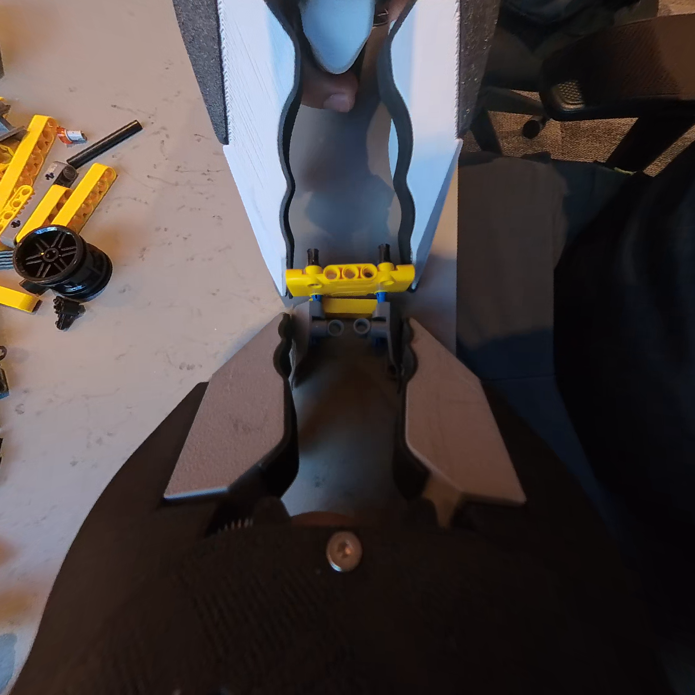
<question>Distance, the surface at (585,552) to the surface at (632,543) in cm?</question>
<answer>distance from the surface at (585,552) to the surface at (632,543) is roughly 24.2 centimeters</answer>
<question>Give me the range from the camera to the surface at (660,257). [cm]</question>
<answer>The distance between the lens and the surface at (660,257) is 17.9 centimeters.</answer>
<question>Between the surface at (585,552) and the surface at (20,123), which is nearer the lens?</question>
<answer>In this photo, of the surface at (20,123) and the surface at (585,552), the one closer to the camera is the surface at (585,552).</answer>
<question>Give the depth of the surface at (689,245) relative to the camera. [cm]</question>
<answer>From where the picture was taken, the surface at (689,245) is about 16.4 centimeters away.</answer>
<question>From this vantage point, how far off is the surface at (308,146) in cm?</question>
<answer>From the look of it, the surface at (308,146) is 18.1 centimeters from the camera.</answer>
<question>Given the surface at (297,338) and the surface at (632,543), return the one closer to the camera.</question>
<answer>From the camera's viewpoint, the closer of the surface at (297,338) and the surface at (632,543) is the surface at (297,338).</answer>
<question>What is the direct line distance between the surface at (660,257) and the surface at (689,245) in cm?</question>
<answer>Between the surface at (660,257) and the surface at (689,245), the distance is 1.5 centimeters.</answer>
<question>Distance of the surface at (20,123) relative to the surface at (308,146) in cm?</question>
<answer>The vector from the surface at (308,146) to the surface at (20,123) has a length of 17.7 centimeters.</answer>
